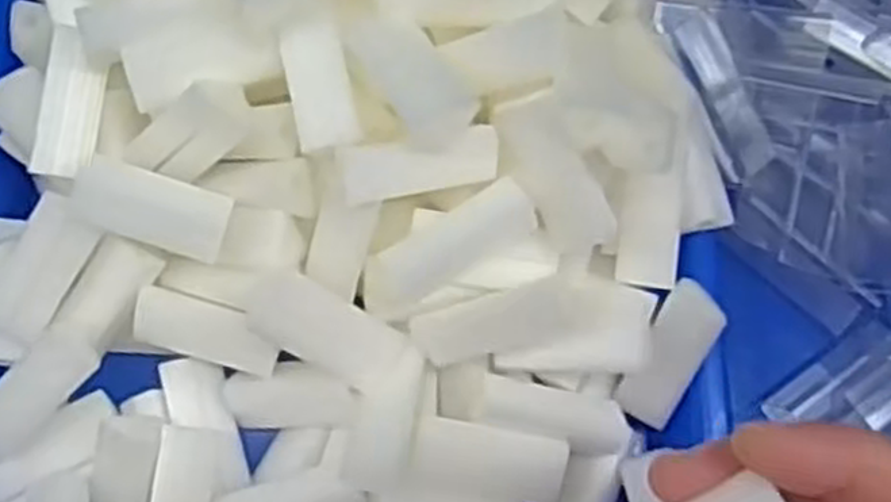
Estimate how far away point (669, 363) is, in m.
0.307
